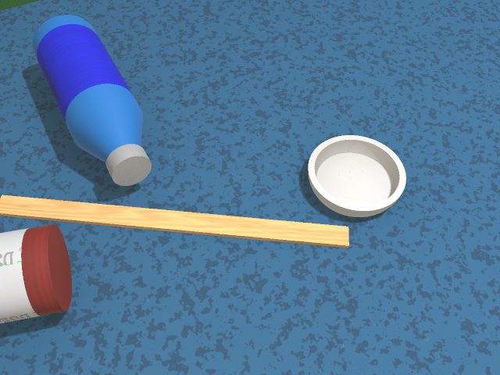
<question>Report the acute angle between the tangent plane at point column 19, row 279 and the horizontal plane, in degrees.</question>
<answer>37</answer>
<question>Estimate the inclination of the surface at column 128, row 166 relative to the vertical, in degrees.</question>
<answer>0</answer>
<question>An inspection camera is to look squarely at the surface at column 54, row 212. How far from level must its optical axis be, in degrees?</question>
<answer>90</answer>
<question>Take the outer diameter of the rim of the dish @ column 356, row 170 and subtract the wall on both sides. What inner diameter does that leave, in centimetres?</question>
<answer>6.5</answer>
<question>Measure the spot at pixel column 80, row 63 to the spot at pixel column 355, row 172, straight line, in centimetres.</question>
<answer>23.3</answer>
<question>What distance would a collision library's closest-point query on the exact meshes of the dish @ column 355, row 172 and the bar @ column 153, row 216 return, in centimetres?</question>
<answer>0.9</answer>
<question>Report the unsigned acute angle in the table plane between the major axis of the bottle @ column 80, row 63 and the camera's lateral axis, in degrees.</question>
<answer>61</answer>
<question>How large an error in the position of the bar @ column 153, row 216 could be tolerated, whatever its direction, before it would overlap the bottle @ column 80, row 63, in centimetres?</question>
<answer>1.6</answer>
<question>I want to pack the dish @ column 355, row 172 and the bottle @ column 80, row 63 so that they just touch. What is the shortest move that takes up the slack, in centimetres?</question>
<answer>11.9</answer>
